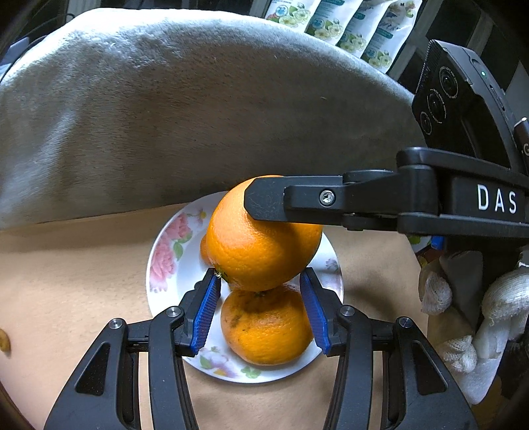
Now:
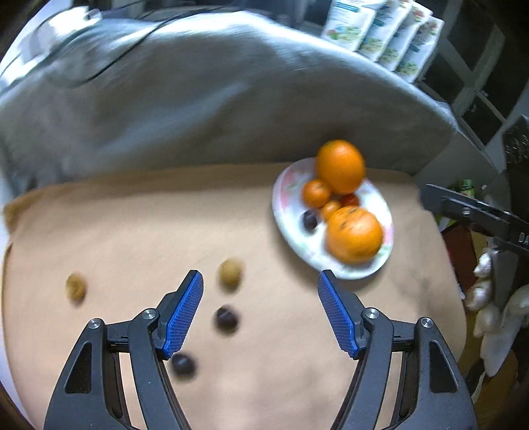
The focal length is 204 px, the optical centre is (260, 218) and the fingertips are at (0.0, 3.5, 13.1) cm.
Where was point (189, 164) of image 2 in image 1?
[68, 218]
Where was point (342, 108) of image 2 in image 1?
[247, 114]
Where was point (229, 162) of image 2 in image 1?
[112, 213]
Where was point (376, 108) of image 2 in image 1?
[315, 107]
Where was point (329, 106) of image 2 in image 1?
[220, 113]
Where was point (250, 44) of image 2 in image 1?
[76, 53]
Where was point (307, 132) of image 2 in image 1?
[196, 160]
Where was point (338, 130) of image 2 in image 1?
[252, 150]
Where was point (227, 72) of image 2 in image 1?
[58, 101]
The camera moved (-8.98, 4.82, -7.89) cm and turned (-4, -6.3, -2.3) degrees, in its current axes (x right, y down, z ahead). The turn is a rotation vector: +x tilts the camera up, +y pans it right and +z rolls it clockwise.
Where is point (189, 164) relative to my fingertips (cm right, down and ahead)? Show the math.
In image 1: (68, 218)
Lens distortion: too large to triangulate
Estimated depth ≈ 23.0 cm
Right of the camera ≈ -8.6 cm
Down from the camera ≈ -6.5 cm
Offset = (right, down, depth) - fingertips = (-8.6, -6.5, 23.0) - (0.0, 3.5, 13.1) = (-8.6, -10.0, 9.9) cm
Between the fingers? no
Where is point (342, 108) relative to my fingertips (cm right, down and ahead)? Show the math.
In image 1: (247, 114)
Lens distortion: too large to triangulate
Estimated depth ≈ 20.7 cm
Right of the camera ≈ 9.9 cm
Down from the camera ≈ -13.4 cm
Offset = (right, down, depth) - fingertips = (9.9, -13.4, 20.7) - (0.0, 3.5, 13.1) = (9.9, -16.9, 7.6) cm
Between the fingers? no
